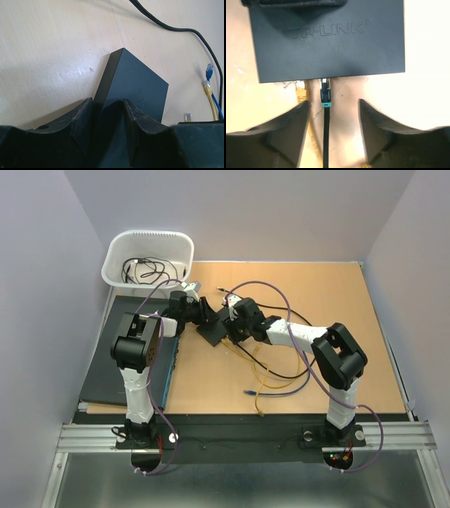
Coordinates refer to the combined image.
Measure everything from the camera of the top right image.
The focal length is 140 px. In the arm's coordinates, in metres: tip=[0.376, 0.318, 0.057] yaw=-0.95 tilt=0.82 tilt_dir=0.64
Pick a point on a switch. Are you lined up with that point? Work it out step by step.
Switch: at (331, 38)
Where the gripper would land if it went straight down: (334, 99)
Offset right in the image ≈ -0.002 m
Offset up in the image ≈ 0.066 m
Image right, in the arm's axes = (cos(yaw), sin(yaw)) = (cos(-0.95), sin(-0.95)) = (0.582, -0.813)
Image up, in the arm's axes = (-sin(yaw), cos(yaw)) = (0.813, 0.582)
Move = offset right · image right + offset up · image up = -0.002 · (0.582, -0.813) + 0.066 · (0.813, 0.582) = (0.052, 0.040) m
Target = tip + move = (0.376, 0.318) + (0.052, 0.040) = (0.428, 0.358) m
Length of the move = √(0.052² + 0.040²) = 0.066 m
Lined up (within 0.02 m)? 0.066 ≥ 0.02, so no
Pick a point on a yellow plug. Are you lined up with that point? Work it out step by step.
Yellow plug: at (300, 92)
Where the gripper would land if it went straight down: (334, 99)
Offset right in the image ≈ -0.040 m
Offset up in the image ≈ 0.010 m
Image right, in the arm's axes = (cos(yaw), sin(yaw)) = (cos(-0.95), sin(-0.95)) = (0.582, -0.813)
Image up, in the arm's axes = (-sin(yaw), cos(yaw)) = (0.813, 0.582)
Move = offset right · image right + offset up · image up = -0.040 · (0.582, -0.813) + 0.010 · (0.813, 0.582) = (-0.015, 0.038) m
Target = tip + move = (0.376, 0.318) + (-0.015, 0.038) = (0.361, 0.356) m
Length of the move = √((-0.015)² + 0.038²) = 0.041 m
Lined up (within 0.02 m)? 0.041 ≥ 0.02, so no
